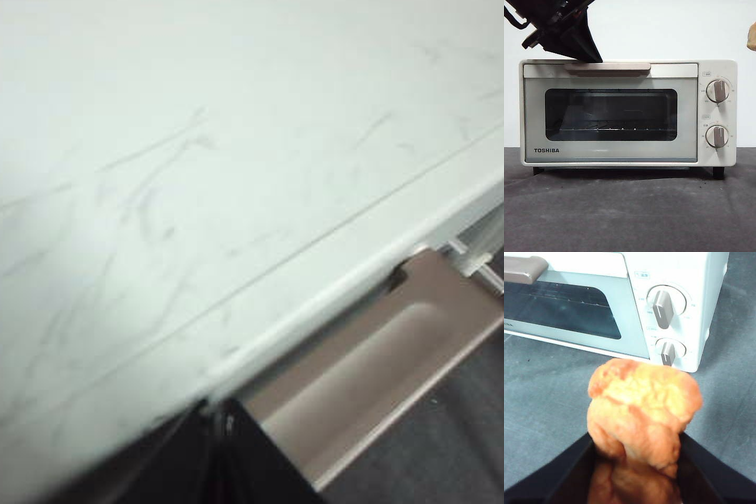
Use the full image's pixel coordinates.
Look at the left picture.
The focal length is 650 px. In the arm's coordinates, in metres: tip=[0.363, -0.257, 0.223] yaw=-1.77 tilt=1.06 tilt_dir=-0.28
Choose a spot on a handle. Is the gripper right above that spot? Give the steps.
Handle: at (379, 371)
Spot straight below the gripper: (219, 395)
Error right in the picture ≈ 0.037 m
Error up in the picture ≈ 0.012 m
Picture right, in the arm's axes = (cos(yaw), sin(yaw)) = (cos(-1.77), sin(-1.77)) = (-0.198, -0.980)
Picture up, in the arm's axes = (-sin(yaw), cos(yaw)) = (0.980, -0.198)
Move = error right · picture right + error up · picture up = 0.037 · (-0.198, -0.980) + 0.012 · (0.980, -0.198) = (0.004, -0.039) m
New position = tip + move = (0.363, -0.257) + (0.004, -0.039) = (0.367, -0.296) m
Distance to move = √(0.004² + (-0.039)²) = 0.039 m
Lined up (within 0.02 m)? 0.039 ≥ 0.02, so no
